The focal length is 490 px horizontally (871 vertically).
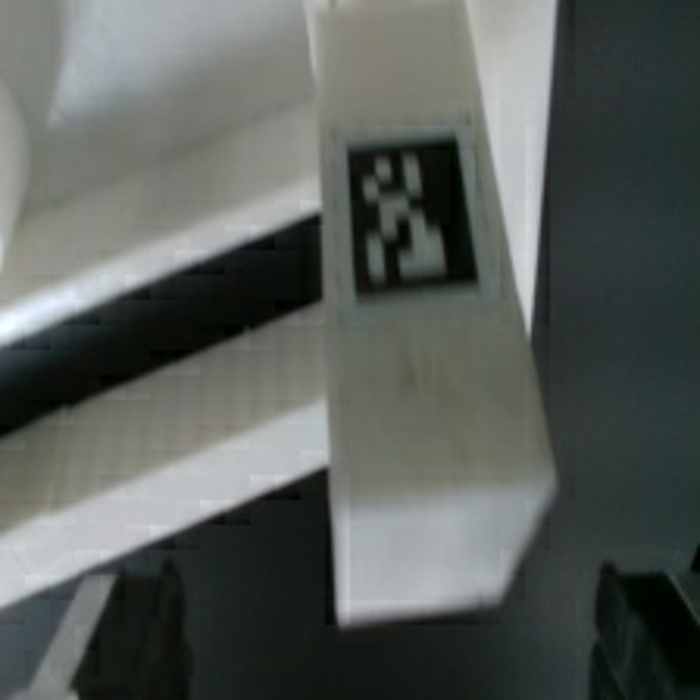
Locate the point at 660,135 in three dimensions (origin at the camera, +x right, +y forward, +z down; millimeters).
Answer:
(114, 185, -44)

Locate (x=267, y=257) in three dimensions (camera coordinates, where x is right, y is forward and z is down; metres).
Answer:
(-0.032, 0.177, -0.018)

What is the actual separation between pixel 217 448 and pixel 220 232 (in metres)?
0.055

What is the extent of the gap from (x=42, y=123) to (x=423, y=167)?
0.116 m

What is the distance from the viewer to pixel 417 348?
0.077 m

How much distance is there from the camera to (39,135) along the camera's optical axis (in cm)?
14.2

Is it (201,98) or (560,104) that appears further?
(560,104)

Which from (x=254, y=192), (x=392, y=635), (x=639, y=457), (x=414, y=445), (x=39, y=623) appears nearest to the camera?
(x=414, y=445)

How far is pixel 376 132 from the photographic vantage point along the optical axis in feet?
0.291

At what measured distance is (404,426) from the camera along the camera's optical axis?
7.3 cm

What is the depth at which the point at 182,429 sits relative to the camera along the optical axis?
178 mm

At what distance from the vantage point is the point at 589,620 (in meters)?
0.338

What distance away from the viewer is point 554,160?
0.595 feet

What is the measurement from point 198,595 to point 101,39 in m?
0.168

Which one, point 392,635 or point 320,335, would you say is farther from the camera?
point 392,635

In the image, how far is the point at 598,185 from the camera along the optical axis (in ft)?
0.622

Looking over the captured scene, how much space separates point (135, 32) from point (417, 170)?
0.299 ft

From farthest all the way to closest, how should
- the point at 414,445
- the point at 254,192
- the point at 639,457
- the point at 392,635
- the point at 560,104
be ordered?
the point at 392,635, the point at 639,457, the point at 560,104, the point at 254,192, the point at 414,445

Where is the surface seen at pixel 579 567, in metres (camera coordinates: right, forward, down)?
(0.139, 0.307, 0.077)

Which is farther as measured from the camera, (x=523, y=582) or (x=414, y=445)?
(x=523, y=582)

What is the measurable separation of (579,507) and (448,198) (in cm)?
23.4

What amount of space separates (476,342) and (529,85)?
75mm

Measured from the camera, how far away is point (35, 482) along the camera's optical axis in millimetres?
179
